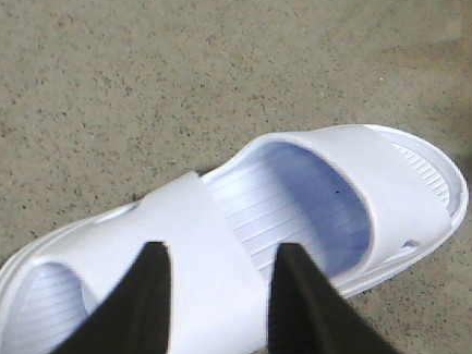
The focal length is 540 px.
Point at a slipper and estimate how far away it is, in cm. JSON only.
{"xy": [371, 197], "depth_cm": 28.1}
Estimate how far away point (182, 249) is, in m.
0.25
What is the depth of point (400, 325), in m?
0.37
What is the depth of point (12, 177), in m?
0.29
